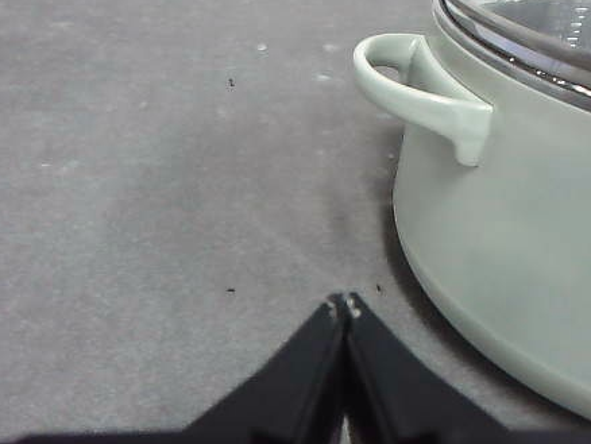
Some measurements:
> What's the straight distance from the point at column 14, row 151 over to the steamer at column 578, row 257?
(A) 5 inches
(B) 14 inches
(C) 8 inches
(B)
> What's the distance from my viewpoint to the steamer at column 578, row 257?
(A) 8 inches
(B) 15 inches
(C) 30 inches
(A)
> How far is the point at column 561, row 76 from me, looking through this camera?
(A) 13 inches
(B) 2 inches
(C) 4 inches
(D) 7 inches
(D)
> Tell me which of the point at column 14, row 151 and the point at column 207, row 429 is more distant from the lens.
(A) the point at column 207, row 429
(B) the point at column 14, row 151
(B)
> Checking: how far is the point at column 503, row 230 from my camera right now?
(A) 18 inches
(B) 9 inches
(B)
